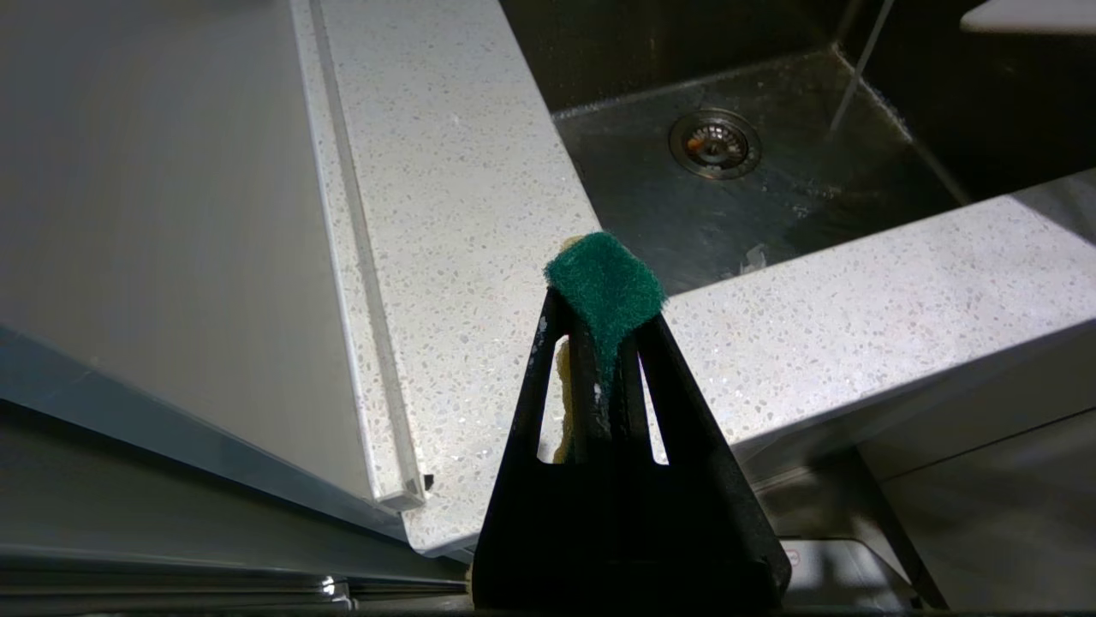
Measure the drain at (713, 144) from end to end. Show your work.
Physical span ≈ 11.7 cm
Opposite edges: (670, 144), (759, 144)
Span in the image = 759 - 670 = 89 px
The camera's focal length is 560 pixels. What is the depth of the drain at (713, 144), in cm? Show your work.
Distance from the camera = focal length * physical span / span in the image = 560 * 11.7 / 89 = 73.6 cm
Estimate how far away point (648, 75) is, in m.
0.726
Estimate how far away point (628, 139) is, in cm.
71.9
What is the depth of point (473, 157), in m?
0.419
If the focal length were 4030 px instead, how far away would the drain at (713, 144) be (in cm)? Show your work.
Distance from the camera = focal length * physical span / span in the image = 4030 * 11.7 / 89 = 529.8 cm
